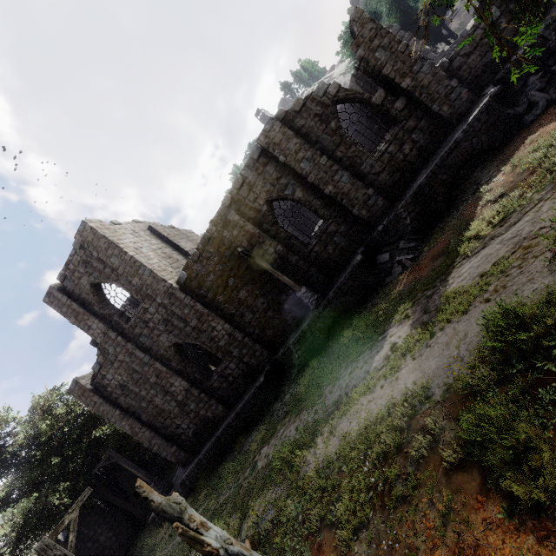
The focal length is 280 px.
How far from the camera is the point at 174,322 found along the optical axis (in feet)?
53.2

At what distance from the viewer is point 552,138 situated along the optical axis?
313 inches

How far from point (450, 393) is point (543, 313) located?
2.19 m

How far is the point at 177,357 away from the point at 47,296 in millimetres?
8551

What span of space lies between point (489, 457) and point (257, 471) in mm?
8879

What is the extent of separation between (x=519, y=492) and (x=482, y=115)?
39.7 ft

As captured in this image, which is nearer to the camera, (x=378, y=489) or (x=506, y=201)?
(x=378, y=489)

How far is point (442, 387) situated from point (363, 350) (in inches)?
149

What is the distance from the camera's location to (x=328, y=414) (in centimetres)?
892

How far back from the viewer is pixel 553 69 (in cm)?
962

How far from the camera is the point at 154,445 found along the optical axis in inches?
719

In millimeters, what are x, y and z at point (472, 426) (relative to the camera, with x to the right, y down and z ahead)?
(3138, 2393, 4492)

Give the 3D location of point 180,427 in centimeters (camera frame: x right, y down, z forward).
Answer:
(-633, 971, 1802)

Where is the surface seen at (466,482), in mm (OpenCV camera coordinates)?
(2905, 3145, 4273)

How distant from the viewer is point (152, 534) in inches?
700

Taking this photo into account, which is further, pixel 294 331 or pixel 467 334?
pixel 294 331

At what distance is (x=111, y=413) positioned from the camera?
18016mm

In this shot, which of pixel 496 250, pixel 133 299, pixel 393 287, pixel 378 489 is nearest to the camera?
pixel 378 489

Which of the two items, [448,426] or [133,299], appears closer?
[448,426]

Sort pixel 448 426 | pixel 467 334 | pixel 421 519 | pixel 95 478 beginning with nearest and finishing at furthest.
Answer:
pixel 421 519, pixel 448 426, pixel 467 334, pixel 95 478

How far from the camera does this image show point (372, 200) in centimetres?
1315

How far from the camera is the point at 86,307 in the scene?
16641 mm

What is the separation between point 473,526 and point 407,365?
11.5ft
